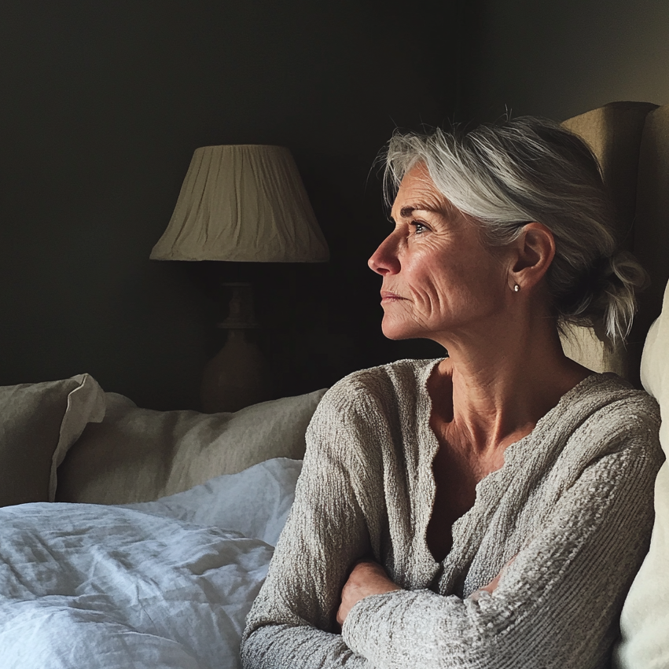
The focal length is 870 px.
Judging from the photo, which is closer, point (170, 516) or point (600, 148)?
point (600, 148)

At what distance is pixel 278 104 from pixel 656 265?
1699 mm

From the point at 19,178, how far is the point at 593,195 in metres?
1.81

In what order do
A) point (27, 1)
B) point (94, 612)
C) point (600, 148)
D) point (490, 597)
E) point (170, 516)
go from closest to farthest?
point (490, 597), point (94, 612), point (600, 148), point (170, 516), point (27, 1)

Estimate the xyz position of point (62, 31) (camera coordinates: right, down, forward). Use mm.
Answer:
(-758, -845, 2455)

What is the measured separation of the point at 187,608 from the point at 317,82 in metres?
1.99

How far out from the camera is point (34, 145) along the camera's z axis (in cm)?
245

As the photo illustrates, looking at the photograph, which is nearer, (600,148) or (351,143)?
(600,148)

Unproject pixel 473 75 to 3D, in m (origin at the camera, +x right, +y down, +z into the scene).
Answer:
(0.43, -0.79, 2.70)

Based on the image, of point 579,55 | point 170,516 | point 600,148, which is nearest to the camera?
point 600,148

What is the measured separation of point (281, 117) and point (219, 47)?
271mm

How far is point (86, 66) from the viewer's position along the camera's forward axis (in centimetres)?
249

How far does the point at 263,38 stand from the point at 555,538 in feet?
7.08

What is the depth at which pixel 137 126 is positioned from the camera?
2.56 meters

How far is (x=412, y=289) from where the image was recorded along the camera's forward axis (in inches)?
43.4

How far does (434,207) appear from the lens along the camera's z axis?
1.12 metres

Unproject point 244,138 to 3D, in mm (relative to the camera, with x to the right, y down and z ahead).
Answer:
(-275, -595, 2675)

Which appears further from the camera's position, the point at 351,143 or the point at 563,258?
the point at 351,143

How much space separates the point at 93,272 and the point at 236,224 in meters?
0.51

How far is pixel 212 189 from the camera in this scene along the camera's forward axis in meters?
2.34

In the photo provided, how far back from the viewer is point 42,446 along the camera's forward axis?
178 centimetres

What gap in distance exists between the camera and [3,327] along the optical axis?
2444mm

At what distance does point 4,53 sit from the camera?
7.87 feet
